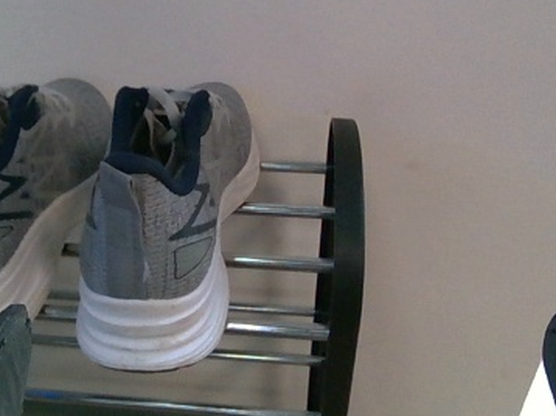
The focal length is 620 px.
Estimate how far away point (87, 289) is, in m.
0.330
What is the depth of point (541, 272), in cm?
62.2
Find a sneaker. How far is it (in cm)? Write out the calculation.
Position in the image: (191, 134)
Endpoints: (91, 209), (220, 237)
Size in pixels = √((220 − 91)² + (237 − 209)²) = 132 px
Real size ≈ 7.1 cm
Distance from the camera = focal length × real size / size in pixels = 620 × 7.1 / 132 = 33.3 cm
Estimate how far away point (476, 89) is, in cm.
53.0
